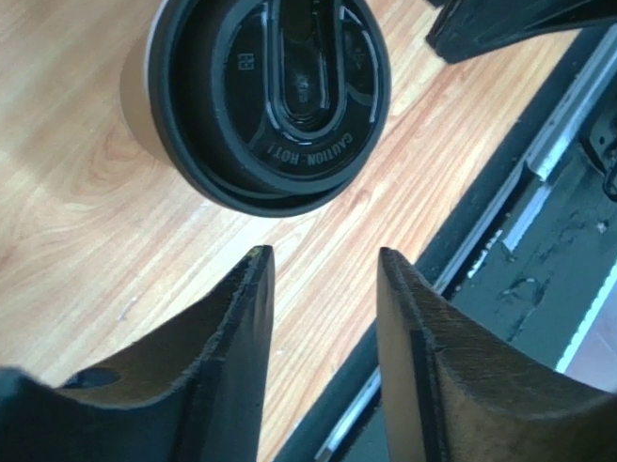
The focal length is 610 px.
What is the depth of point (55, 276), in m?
0.26
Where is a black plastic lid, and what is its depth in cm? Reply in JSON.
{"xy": [267, 50], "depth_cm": 18.1}
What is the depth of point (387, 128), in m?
0.35
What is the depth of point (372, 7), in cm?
33.5
